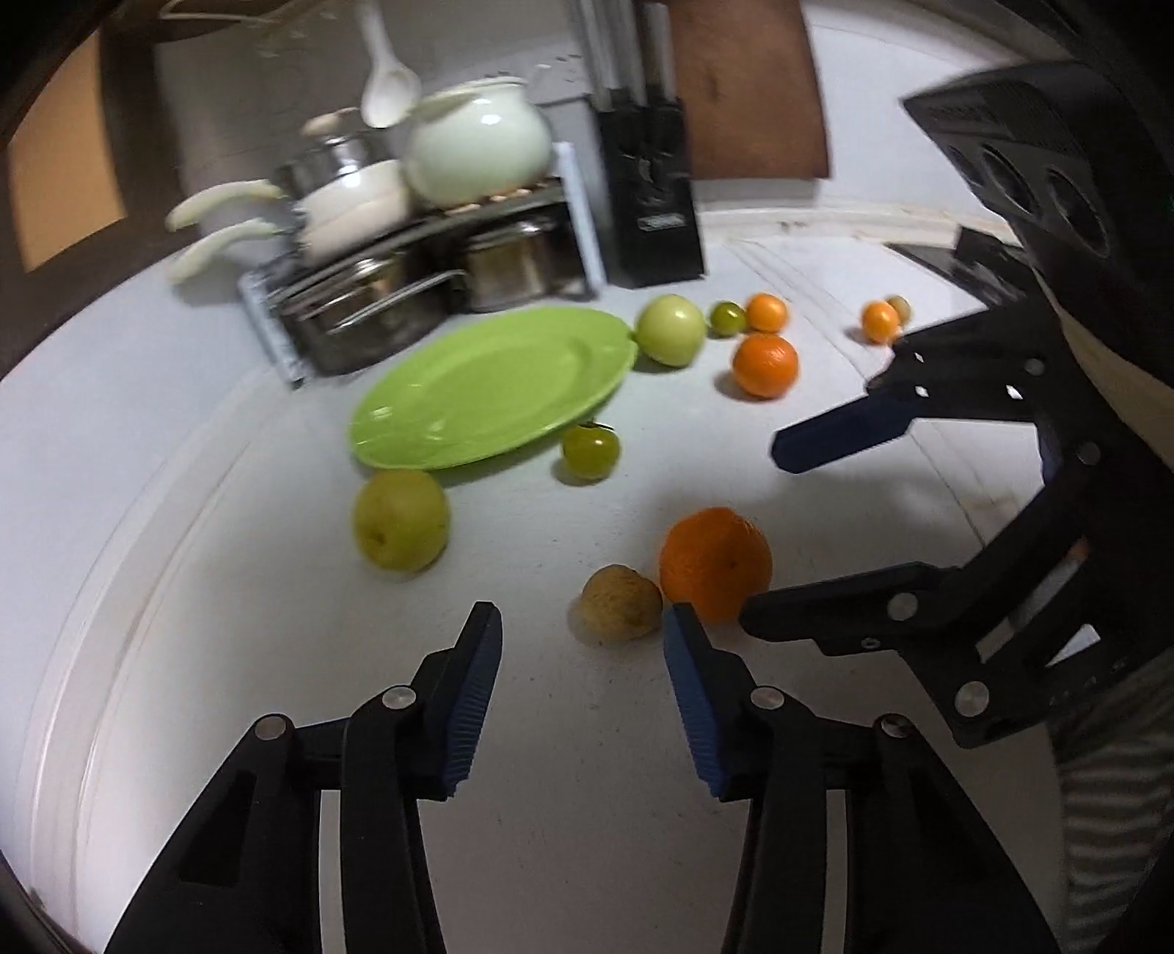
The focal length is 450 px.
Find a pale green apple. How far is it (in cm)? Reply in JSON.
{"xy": [669, 329], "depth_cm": 27.0}
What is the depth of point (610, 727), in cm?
13.8
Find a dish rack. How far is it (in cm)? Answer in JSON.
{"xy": [432, 227], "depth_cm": 36.4}
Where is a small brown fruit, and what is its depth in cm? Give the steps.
Position in the image: (618, 603)
Opposite edges: (583, 621), (655, 585)
Size in pixels = sqrt((655 - 583)^2 + (621 - 585)^2) = 80 px
Actual size: about 2.8 cm
Distance from the camera = focal length * actual size / size in pixels = 450 * 2.8 / 80 = 15.8 cm
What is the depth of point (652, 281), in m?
0.428
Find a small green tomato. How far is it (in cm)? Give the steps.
Position in the image: (591, 450)
Opposite edges: (591, 421), (591, 482)
Size in pixels = 482 - 421 = 61 px
Actual size: about 3.0 cm
Distance from the camera = focal length * actual size / size in pixels = 450 * 3.0 / 61 = 22.1 cm
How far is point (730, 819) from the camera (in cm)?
10.6
